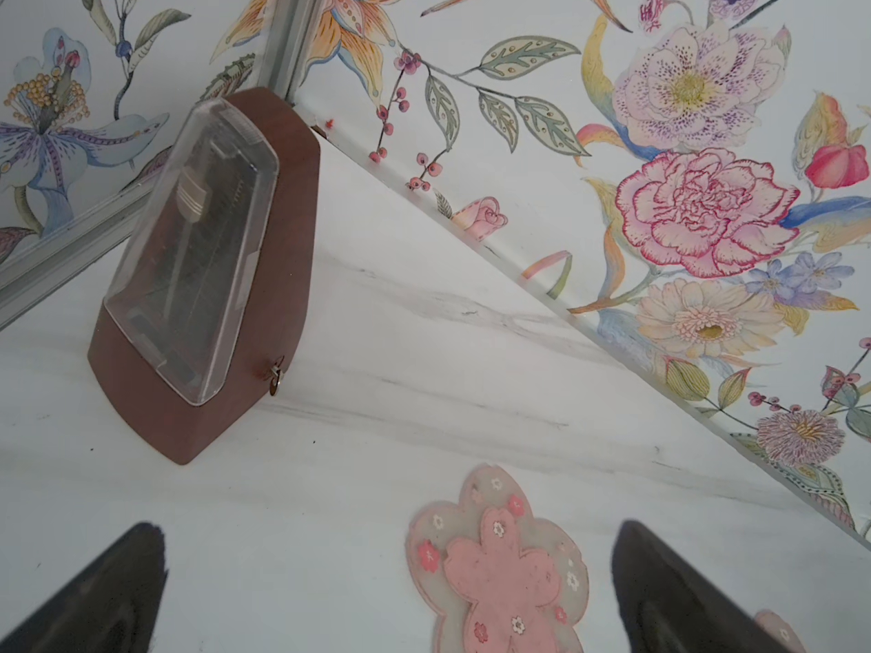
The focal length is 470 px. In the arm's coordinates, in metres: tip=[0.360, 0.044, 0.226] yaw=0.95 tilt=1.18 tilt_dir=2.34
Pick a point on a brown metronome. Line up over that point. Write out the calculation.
Brown metronome: at (205, 308)
Spot straight below the gripper: (216, 640)
Error right in the picture ≈ -0.048 m
Error up in the picture ≈ 0.110 m
Picture right, in the arm's axes = (cos(yaw), sin(yaw)) = (cos(0.95), sin(0.95)) = (0.582, 0.813)
Picture up, in the arm's axes = (-sin(yaw), cos(yaw)) = (-0.813, 0.582)
Move = error right × picture right + error up × picture up = -0.048 × (0.582, 0.813) + 0.110 × (-0.813, 0.582) = (-0.117, 0.025) m
New position = tip + move = (0.360, 0.044) + (-0.117, 0.025) = (0.243, 0.069) m
Length of the move = √((-0.117)² + 0.025²) = 0.120 m
Already lined up (within 0.02 m)? 0.120 ≥ 0.02, so no
